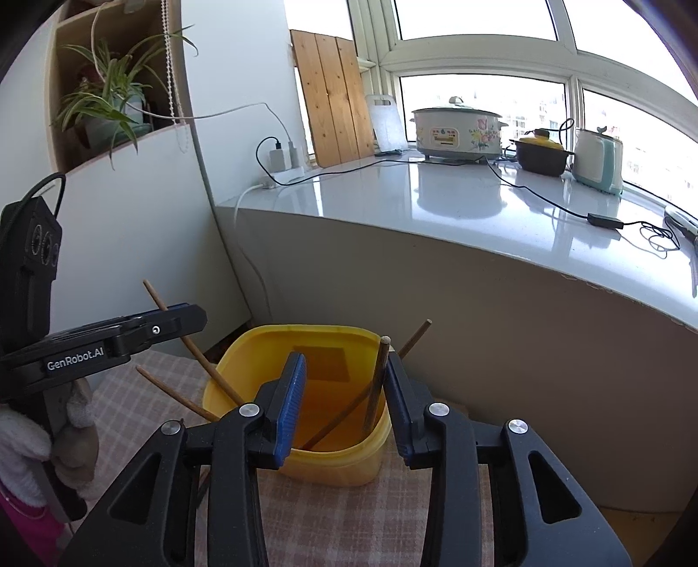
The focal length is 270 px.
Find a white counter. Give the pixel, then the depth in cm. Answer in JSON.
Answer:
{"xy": [480, 204], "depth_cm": 31.5}

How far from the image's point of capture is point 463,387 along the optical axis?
0.303 m

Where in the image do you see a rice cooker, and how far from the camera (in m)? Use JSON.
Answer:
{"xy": [458, 130], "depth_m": 0.537}

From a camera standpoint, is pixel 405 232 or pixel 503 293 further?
pixel 405 232

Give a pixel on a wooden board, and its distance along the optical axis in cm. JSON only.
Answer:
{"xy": [331, 96], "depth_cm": 62.9}

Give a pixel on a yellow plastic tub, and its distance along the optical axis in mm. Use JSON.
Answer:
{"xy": [244, 361], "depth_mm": 227}

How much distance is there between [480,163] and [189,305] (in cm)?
73.7

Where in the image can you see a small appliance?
[597,161]

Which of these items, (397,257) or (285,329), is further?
(397,257)

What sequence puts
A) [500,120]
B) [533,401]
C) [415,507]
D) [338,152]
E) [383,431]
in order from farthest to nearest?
[338,152] → [500,120] → [533,401] → [415,507] → [383,431]

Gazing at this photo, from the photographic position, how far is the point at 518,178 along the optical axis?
457 millimetres

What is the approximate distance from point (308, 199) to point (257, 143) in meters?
0.271

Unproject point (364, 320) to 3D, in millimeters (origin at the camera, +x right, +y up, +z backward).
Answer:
(29, -42, -366)

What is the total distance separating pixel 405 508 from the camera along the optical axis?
0.621ft

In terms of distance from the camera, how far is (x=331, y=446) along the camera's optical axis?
263 mm

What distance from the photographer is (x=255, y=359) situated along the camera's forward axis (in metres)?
0.237

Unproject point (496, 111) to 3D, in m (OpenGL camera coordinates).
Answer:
(0.518, 0.608, -0.654)

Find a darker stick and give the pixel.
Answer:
(377, 380)

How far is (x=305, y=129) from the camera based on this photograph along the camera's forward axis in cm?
62.3

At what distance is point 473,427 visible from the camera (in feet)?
0.229

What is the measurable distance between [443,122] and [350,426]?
67.9cm

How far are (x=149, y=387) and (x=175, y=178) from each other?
1.320ft

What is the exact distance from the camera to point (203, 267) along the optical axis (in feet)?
1.807
